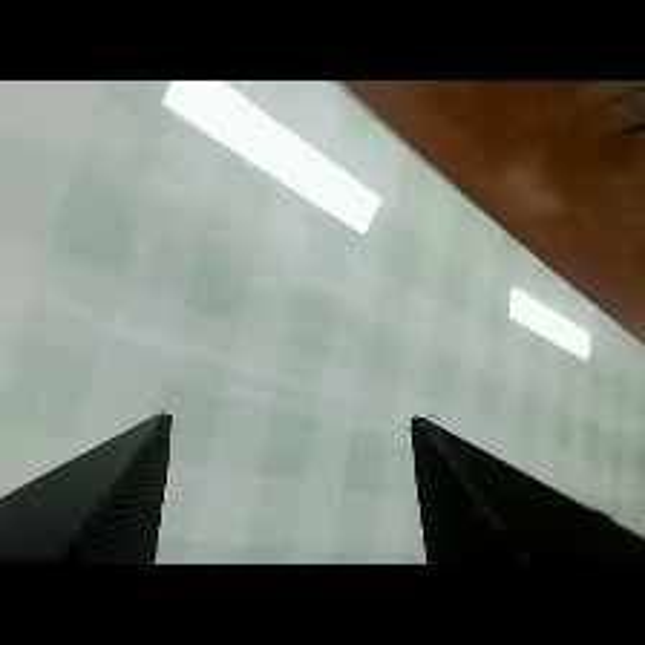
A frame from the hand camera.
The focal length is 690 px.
Tell me the depth offset from the spot at pixel (165, 107) to the spot at pixel (338, 266). A rough figure will do. Don't use digits. -> Ten centimetres.
Tell me the depth offset from the spot at pixel (61, 148) to the spot at pixel (441, 119). A rough figure will do. Don't use digits. -> Seventeen centimetres.
Tell me the depth offset from the spot at pixel (24, 341) to the spot at pixel (548, 395). A rough figure will do. Don't use digits. -> Thirty-seven centimetres.
From the spot at pixel (61, 148), how far is the spot at pixel (548, 395)? A rough figure will do. Don't use digits. -> Fifty-two centimetres.
what is distance of the spot at pixel (240, 525) to the camera
A rough figure will do. Don't use digits. -> Thirty-eight centimetres.
If you stretched a string from the spot at pixel (338, 266) straight to the spot at pixel (24, 341), how long would it be? A rough figure will do. Don't use digits. -> Twenty-one centimetres.
What's the spatial distance between the spot at pixel (165, 107) and the spot at pixel (240, 525)? A rough figure will do. Don't use digits. -> Twenty-three centimetres.
